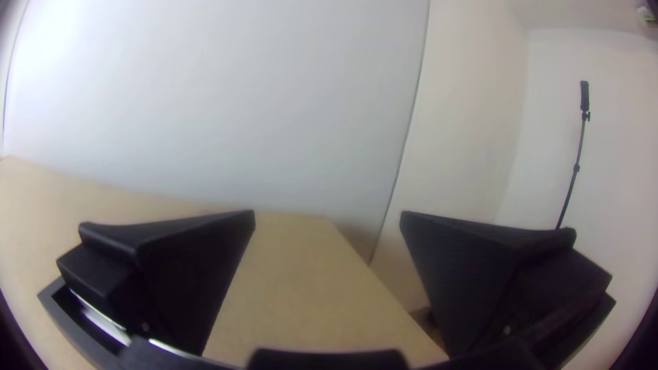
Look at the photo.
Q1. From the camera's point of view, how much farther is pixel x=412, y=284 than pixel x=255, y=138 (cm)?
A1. Close to 41.6 cm.

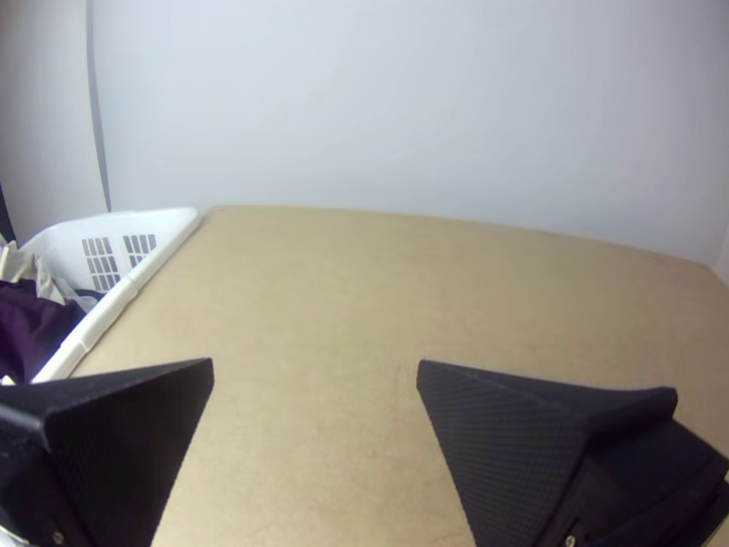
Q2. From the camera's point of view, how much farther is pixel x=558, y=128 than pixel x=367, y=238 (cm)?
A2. Close to 8.5 cm.

